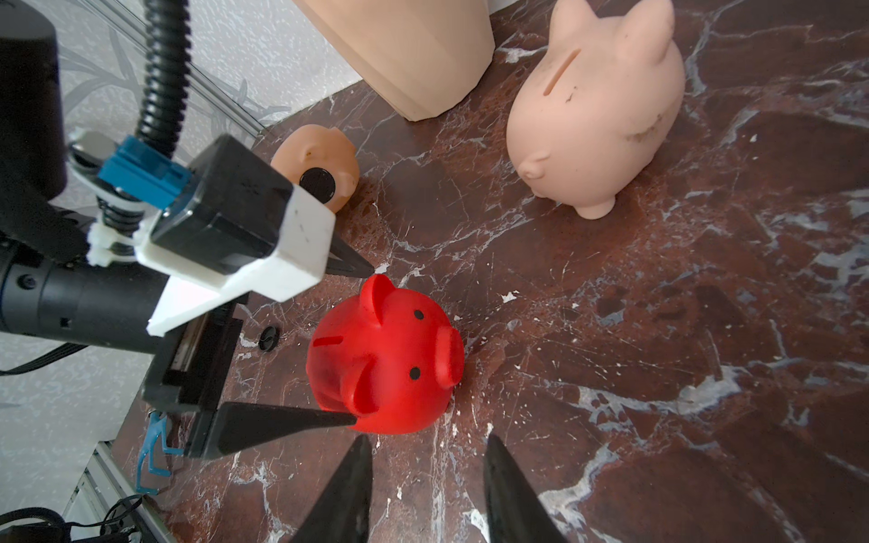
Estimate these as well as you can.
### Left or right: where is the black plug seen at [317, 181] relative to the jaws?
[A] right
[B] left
B

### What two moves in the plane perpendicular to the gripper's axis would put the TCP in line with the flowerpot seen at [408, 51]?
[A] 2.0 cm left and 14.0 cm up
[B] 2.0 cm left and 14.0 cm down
A

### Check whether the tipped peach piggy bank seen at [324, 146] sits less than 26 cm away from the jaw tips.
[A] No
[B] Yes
A

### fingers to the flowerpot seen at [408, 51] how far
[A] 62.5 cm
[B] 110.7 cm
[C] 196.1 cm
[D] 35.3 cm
D

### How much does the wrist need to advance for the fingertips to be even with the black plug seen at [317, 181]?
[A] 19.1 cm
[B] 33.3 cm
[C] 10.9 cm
B

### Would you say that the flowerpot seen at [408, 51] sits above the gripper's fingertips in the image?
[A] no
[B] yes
B

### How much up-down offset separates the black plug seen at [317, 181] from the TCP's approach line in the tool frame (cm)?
1.2 cm up

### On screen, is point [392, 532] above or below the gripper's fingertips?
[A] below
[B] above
A

